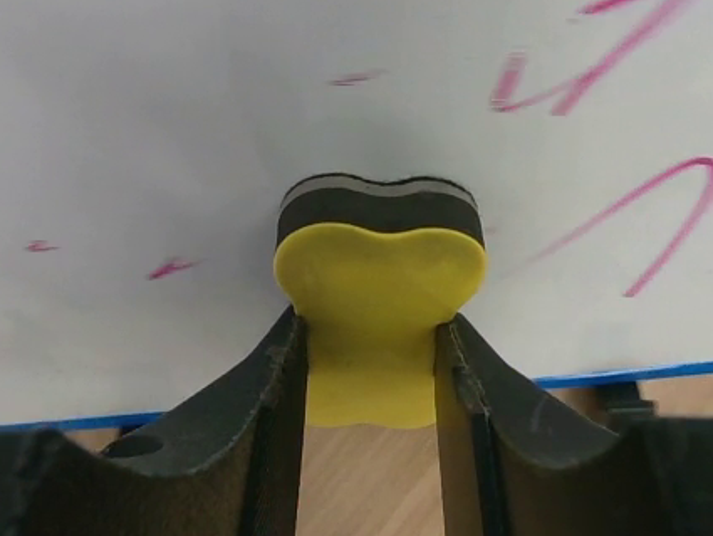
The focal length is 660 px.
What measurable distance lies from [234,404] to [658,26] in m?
0.091

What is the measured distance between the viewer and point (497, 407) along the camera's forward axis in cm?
9.0

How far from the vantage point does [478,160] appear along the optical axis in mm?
125

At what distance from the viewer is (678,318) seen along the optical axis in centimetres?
16.7

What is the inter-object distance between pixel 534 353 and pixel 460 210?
6.7 cm

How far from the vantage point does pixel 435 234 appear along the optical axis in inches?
4.58

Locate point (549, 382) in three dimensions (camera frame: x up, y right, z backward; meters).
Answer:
(-0.032, 0.054, -0.183)

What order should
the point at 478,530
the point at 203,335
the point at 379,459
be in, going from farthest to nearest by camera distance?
the point at 379,459 → the point at 203,335 → the point at 478,530

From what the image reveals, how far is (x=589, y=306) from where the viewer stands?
0.160m

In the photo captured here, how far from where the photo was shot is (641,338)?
6.77 inches

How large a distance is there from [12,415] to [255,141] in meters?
0.119

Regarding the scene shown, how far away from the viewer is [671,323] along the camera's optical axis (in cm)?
16.9

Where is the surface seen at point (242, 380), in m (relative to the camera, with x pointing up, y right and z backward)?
(-0.017, -0.017, -0.102)

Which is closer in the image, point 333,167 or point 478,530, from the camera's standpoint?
point 478,530

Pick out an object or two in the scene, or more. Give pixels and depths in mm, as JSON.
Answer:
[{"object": "heavier red strokes", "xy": [712, 180], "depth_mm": 132}, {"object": "yellow-backed eraser", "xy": [378, 278], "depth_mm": 123}]

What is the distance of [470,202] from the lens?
127 mm

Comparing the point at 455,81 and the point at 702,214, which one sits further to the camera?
the point at 702,214
